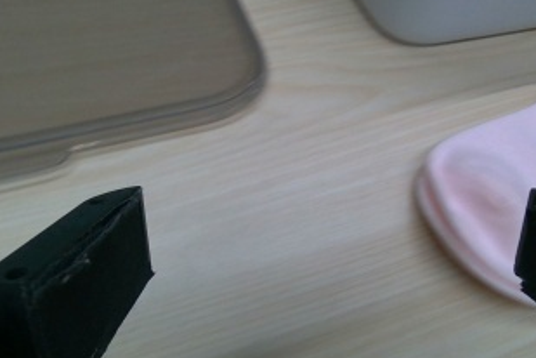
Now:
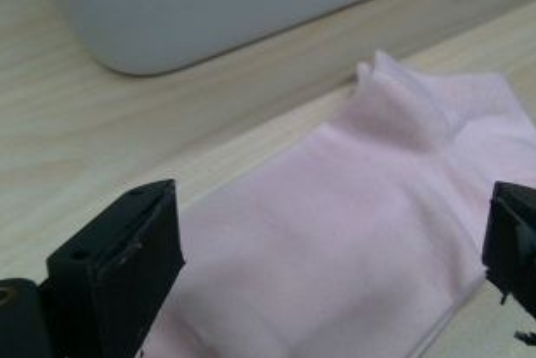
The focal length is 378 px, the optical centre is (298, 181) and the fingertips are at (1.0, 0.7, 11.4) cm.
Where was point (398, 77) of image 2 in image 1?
out of view
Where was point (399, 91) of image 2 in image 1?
out of view
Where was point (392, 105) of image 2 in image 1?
out of view
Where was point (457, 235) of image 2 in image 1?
out of view
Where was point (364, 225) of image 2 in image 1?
out of view
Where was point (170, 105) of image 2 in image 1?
[430, 66]
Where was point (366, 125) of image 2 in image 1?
out of view
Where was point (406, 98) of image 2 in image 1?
out of view
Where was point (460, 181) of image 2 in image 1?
out of view
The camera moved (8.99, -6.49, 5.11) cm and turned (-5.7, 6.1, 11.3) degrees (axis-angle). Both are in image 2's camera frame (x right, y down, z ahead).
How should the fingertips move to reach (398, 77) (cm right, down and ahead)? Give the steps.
In image 1: out of view, so can't triangulate
Depth ≈ 16.5 cm
Right of the camera = (x − centre x) × depth ÷ focal length = (398 − 298) × 16.5 ÷ 378 = 4.4 cm
Down from the camera = (y − centre y) × depth ÷ focal length = (77 − 181) × 16.5 ÷ 378 = -4.5 cm
Offset = (right, down, depth) − fingertips = (4.4, -4.5, 16.5) − (1.0, 0.7, 11.4) = (3.4, -5.2, 5.1) cm
Between the fingers? no
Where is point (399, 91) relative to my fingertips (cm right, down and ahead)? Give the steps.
In image 1: out of view, so can't triangulate
Depth ≈ 15.9 cm
Right of the camera = (x − centre x) × depth ÷ focal length = (399 − 298) × 15.9 ÷ 378 = 4.2 cm
Down from the camera = (y − centre y) × depth ÷ focal length = (91 − 181) × 15.9 ÷ 378 = -3.8 cm
Offset = (right, down, depth) − fingertips = (4.2, -3.8, 15.9) − (1.0, 0.7, 11.4) = (3.2, -4.5, 4.5) cm
Between the fingers? no
